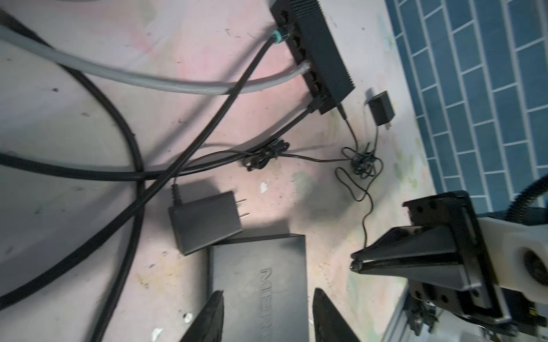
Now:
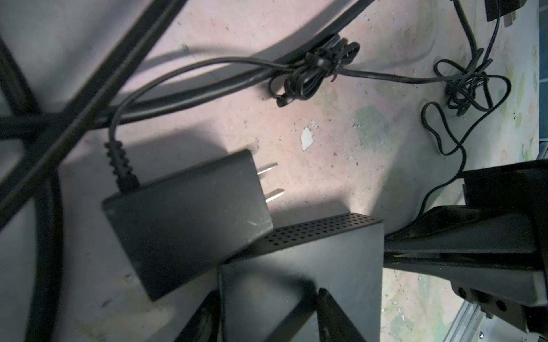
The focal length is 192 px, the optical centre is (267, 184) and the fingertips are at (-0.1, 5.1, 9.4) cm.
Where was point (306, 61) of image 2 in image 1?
[261, 151]
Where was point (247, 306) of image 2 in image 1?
[227, 268]
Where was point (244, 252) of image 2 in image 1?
[225, 241]
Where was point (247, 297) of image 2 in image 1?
[225, 263]
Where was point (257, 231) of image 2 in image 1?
[234, 230]
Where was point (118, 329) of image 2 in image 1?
[155, 282]
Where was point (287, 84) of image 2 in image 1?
[251, 161]
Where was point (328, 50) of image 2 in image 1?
[271, 147]
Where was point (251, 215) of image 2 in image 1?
[231, 221]
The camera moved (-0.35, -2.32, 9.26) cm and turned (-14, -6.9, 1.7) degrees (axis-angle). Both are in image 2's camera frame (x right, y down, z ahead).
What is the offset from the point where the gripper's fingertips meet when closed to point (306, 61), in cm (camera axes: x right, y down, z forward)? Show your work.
In image 1: (261, 151)
Lens distortion: small
Without the rotation = (261, 151) rotated by (14, 6.9, -1.7) degrees = (283, 99)
Disparity in y = 99 - 61 = 38 px
Pixels from centre = 99 - 184 = -85 px
Depth = (focal length · move down - pixels from centre · move ahead) / disparity = (192 · (-2.32) - (-85) · 9.26) / 38 = (-445.44 - (-787.1)) / 38 = 341.66 / 38 = 9.0 cm
Right of the camera ≈ 1.8 cm
Down from the camera ≈ -5.4 cm
Offset = (right, down, depth) - fingertips = (1.8, -5.4, 9.0) - (-0.1, 5.1, 9.4) = (1.9, -10.5, -0.4) cm
If I closed now, would that point be between the fingertips? no
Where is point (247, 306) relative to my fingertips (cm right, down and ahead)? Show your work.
In image 1: (227, 268)
Lens distortion: small
Without the rotation = (227, 268) rotated by (14, 6.9, -1.7) degrees = (254, 216)
Disparity in y = 216 - 306 = -90 px
Pixels from centre = 216 - 184 = 32 px
Depth = (focal length · move down - pixels from centre · move ahead) / disparity = (192 · (-2.32) - 32 · 9.26) / (-90) = (-445.44 - 296.32) / (-90) = -741.76 / (-90) = 8.2 cm
Right of the camera ≈ -0.8 cm
Down from the camera ≈ 4.9 cm
Offset = (right, down, depth) - fingertips = (-0.8, 4.9, 8.2) - (-0.1, 5.1, 9.4) = (-0.7, -0.2, -1.2) cm
If I closed now, would that point be between the fingertips? yes
